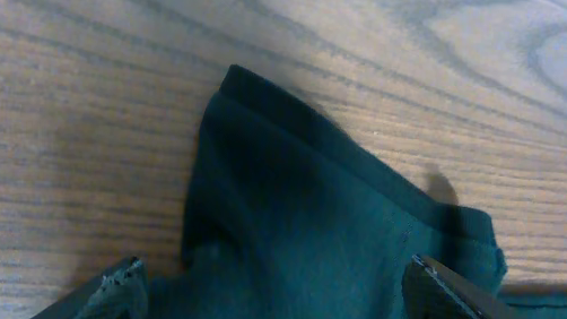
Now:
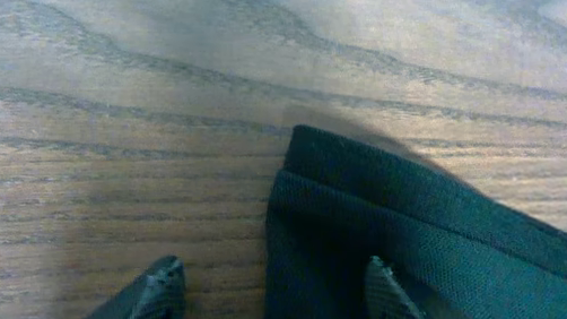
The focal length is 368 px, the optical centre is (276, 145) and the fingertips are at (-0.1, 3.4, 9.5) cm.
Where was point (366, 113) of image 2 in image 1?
[285, 68]
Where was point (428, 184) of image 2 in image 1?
[319, 125]
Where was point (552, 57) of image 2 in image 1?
[423, 57]
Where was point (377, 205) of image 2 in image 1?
[278, 130]
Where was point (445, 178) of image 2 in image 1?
[331, 123]
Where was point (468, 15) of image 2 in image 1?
[373, 13]
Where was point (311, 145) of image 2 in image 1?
[241, 80]
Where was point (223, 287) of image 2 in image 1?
[162, 166]
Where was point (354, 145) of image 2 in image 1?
[273, 87]
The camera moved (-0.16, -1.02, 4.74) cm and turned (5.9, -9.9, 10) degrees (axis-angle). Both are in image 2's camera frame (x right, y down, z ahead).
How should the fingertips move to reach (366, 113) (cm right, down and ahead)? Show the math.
Match in image 1: (285, 68)
Lens distortion: small
Corrected for the turn = (285, 68) rotated by (-5.9, 9.9, -10) degrees = (338, 100)
Disparity in x = 338 - 366 = -28 px
Pixels from centre = 338 - 276 = 62 px
Depth = (focal length * move right - pixels from centre * move ahead) / disparity = (368 * (-0.16) - 62 * 4.74) / (-28) = (-58.88 - 293.88) / (-28) = -352.76 / (-28) = 12.6 cm
Right of the camera = (x - centre x) * depth / focal length = (366 - 276) * 12.6 / 368 = 3.1 cm
Down from the camera = (y - centre y) * depth / focal length = (113 - 145) * 12.6 / 368 = -1.1 cm
From the fingertips = (right, down, depth) - fingertips = (3.1, -1.1, 12.6) - (-0.1, 3.4, 9.5) = (3.2, -4.5, 3.1) cm
Between the fingers? no
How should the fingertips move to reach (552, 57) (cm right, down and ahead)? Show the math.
Match in image 1: (423, 57)
Lens distortion: small
Corrected for the turn = (423, 57) rotated by (-5.9, 9.9, -10) degrees = (482, 59)
Disparity in x = 482 - 552 = -70 px
Pixels from centre = 482 - 276 = 206 px
Depth = (focal length * move right - pixels from centre * move ahead) / disparity = (368 * (-0.16) - 206 * 4.74) / (-70) = (-58.88 - 976.44) / (-70) = -1035.32 / (-70) = 14.8 cm
Right of the camera ~ 11.3 cm
Down from the camera ~ -3.6 cm
From the fingertips = (right, down, depth) - fingertips = (11.3, -3.6, 14.8) - (-0.1, 3.4, 9.5) = (11.4, -7.0, 5.3) cm
Between the fingers? no
